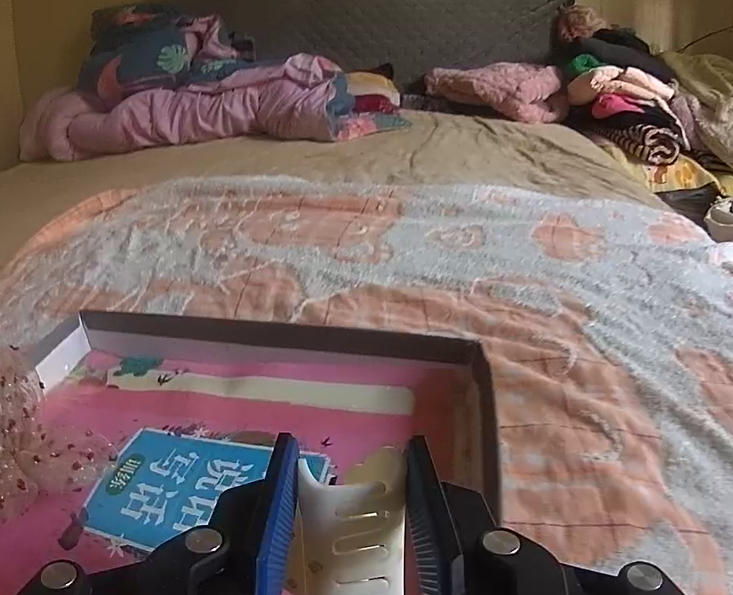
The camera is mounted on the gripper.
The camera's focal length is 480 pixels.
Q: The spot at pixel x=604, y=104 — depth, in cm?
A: around 131.1 cm
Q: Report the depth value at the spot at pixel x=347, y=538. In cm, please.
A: around 10.4 cm
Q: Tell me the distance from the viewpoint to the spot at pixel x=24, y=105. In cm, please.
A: around 219.4 cm
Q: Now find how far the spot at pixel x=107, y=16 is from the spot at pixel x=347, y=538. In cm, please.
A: around 250.5 cm
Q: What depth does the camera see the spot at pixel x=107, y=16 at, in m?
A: around 1.770 m
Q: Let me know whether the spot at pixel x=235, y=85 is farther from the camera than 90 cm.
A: yes
